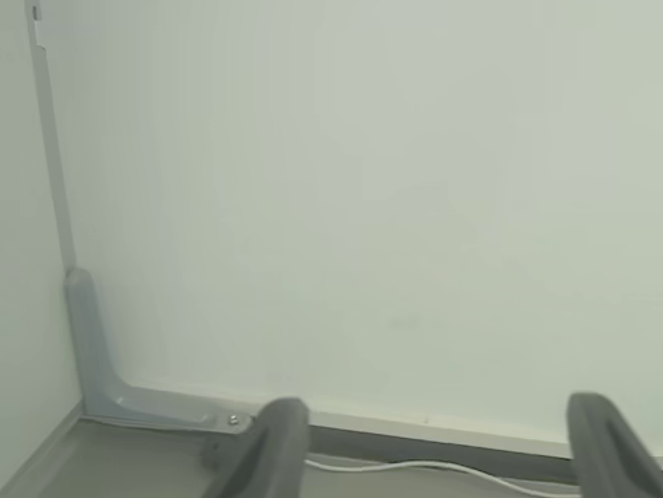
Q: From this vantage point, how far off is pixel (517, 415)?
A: 83.3 cm
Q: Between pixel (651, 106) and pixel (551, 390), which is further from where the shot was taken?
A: pixel (551, 390)
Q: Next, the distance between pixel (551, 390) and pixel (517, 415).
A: 6.0 cm
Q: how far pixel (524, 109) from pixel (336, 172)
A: 21.7 cm
